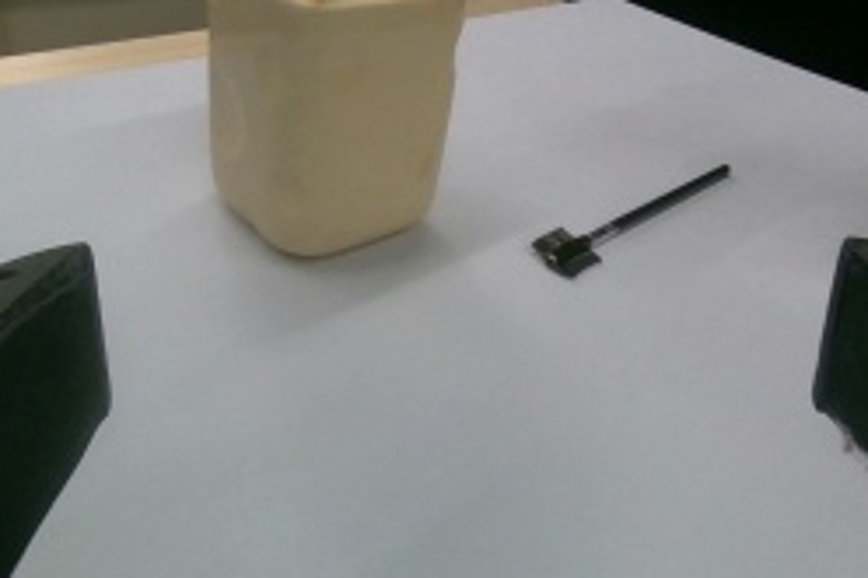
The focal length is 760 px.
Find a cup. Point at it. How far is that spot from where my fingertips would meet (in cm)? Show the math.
Where the fingertips would meet: pixel (455, 264), depth ≈ 11.2 cm
Cup: pixel (330, 68), depth ≈ 26.3 cm
Ahead = object depth - fingertip depth = 26.3 - 11.2 = 15.1 cm
Right of the fingertips ≈ -2.9 cm
Down from the fingertips ≈ -5.9 cm
Straight-line distance = √(ahead² + right² + down²) = √(15.1² + (-2.9)² + (-5.9)²) = 16.5 cm
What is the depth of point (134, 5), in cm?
157.4
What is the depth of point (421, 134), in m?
0.31
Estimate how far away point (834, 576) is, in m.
0.21
